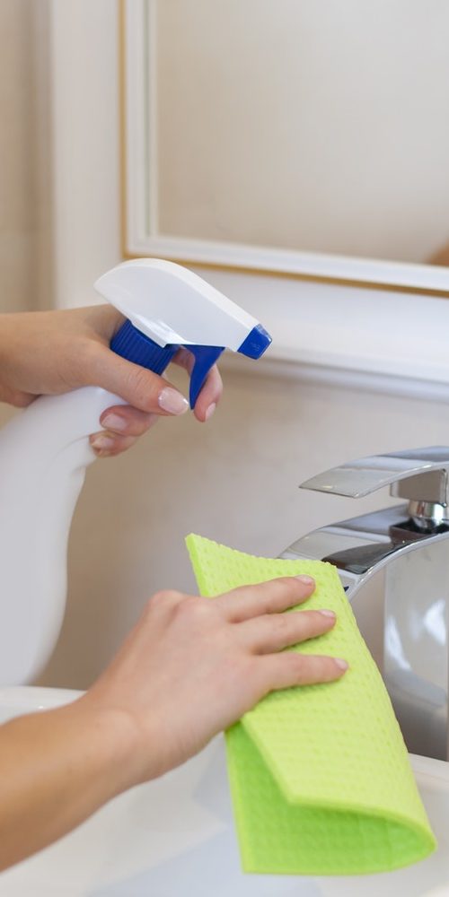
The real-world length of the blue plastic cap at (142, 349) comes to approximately 0.036 metres.
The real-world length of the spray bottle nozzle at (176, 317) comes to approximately 0.101 metres.
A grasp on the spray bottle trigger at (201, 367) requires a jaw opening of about 0.019 metres.
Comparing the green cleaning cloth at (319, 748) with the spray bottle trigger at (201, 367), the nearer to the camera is the green cleaning cloth.
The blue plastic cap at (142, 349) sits 0.941 metres from the camera.
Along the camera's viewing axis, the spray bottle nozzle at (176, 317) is 0.893 metres out.
